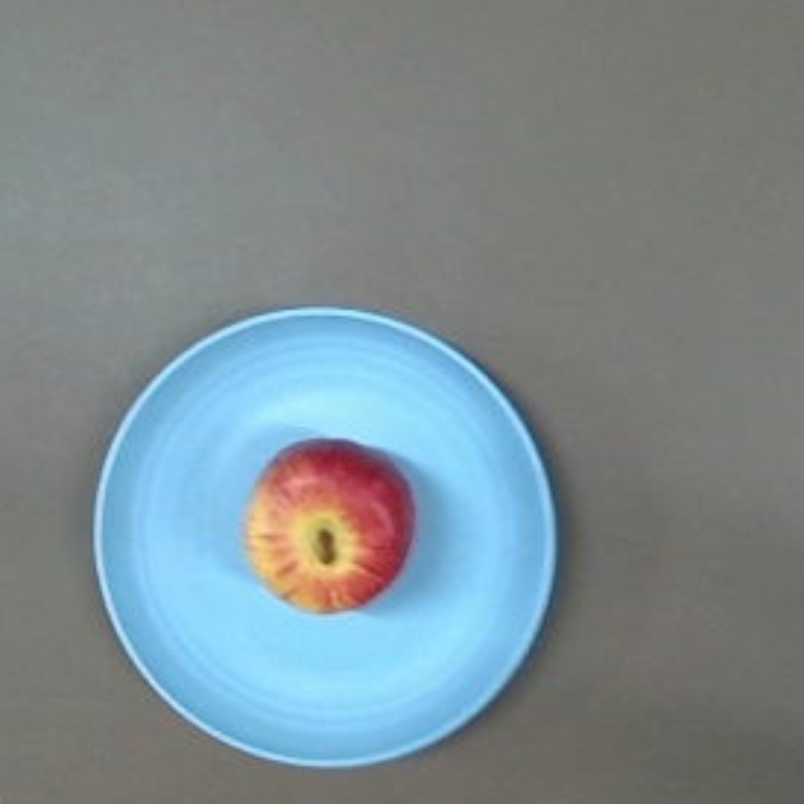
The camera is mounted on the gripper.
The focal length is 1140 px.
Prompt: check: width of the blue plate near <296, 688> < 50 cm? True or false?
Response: true

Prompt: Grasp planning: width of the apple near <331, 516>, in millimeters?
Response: Roughly 64 mm.

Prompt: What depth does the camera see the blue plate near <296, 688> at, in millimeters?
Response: It's 508 mm away.

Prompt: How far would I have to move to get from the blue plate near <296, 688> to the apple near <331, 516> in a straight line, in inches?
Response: 4 in or so.

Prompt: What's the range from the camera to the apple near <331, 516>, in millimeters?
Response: Approximately 443 mm.

